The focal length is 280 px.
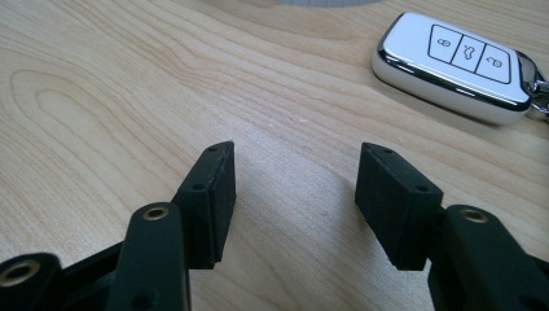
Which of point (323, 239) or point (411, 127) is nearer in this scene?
point (323, 239)

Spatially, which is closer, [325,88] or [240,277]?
[240,277]

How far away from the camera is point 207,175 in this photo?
0.244 feet

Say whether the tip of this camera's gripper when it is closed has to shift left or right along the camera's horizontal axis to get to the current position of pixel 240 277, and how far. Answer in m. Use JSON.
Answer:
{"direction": "left", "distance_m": 0.020}

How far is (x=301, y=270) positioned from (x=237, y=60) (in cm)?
10.5

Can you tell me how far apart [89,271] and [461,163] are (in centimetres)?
13.3

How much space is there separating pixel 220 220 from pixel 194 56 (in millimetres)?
104

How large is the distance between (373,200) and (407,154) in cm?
4.5

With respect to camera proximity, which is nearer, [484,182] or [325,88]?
[484,182]

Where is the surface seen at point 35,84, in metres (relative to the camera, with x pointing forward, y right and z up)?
(0.137, -0.117, 0.035)

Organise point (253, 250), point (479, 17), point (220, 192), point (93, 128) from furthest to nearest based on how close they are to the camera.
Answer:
point (479, 17) → point (93, 128) → point (253, 250) → point (220, 192)

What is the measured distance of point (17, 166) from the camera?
11.5cm

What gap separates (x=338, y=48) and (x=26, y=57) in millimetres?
164

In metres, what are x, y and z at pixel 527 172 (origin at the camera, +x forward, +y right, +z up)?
(0.115, 0.104, -0.007)

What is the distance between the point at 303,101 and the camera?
132mm

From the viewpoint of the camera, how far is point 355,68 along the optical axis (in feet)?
0.471

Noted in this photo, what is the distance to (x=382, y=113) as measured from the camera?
129 millimetres

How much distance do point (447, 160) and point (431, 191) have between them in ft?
0.205

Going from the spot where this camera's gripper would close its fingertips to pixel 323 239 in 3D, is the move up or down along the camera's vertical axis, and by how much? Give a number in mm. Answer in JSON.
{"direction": "down", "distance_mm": 24}

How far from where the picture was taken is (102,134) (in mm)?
123

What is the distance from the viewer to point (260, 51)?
0.149 m

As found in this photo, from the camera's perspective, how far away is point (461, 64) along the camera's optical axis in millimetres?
120

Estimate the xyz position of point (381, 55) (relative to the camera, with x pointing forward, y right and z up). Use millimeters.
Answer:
(129, 49, 46)

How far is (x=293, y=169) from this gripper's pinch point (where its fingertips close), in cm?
0.3

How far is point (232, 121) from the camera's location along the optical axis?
127mm

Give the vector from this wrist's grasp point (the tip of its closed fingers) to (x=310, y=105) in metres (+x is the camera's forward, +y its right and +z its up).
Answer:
(0.019, 0.008, 0.030)

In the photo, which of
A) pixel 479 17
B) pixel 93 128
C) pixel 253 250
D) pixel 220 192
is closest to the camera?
pixel 220 192
